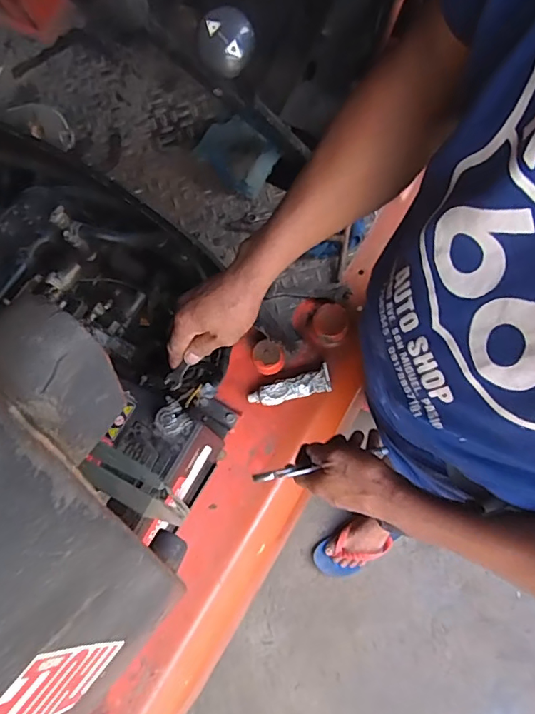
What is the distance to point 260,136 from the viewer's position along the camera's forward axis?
783 mm

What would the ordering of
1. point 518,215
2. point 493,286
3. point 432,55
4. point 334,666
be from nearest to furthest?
point 518,215 < point 493,286 < point 432,55 < point 334,666

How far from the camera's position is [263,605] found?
1210 mm

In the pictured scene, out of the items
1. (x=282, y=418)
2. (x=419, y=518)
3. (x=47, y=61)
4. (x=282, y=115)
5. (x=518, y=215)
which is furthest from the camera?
(x=47, y=61)

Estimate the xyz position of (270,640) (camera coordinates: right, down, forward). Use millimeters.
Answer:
(8, 688, 1183)

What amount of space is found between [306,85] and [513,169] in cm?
72.5

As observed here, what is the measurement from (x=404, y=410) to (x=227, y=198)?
0.584 meters

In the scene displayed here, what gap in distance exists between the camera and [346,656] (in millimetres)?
1167

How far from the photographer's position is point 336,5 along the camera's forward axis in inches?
30.92

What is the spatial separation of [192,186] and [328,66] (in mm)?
307

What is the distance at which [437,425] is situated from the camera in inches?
14.09

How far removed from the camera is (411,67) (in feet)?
1.172

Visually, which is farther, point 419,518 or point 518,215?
point 419,518

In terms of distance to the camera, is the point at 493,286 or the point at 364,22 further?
the point at 364,22

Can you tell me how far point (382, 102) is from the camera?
38.3cm

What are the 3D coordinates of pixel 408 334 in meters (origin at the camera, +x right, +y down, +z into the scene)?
(0.103, -0.016, 0.356)

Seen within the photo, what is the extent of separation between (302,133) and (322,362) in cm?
39.9

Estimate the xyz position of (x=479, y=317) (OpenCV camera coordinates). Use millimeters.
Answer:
(127, -24, 292)

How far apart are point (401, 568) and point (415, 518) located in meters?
0.916

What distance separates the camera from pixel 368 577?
1222mm

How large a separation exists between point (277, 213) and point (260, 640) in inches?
43.08

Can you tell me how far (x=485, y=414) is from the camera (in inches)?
12.35

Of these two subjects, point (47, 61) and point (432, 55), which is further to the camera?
point (47, 61)
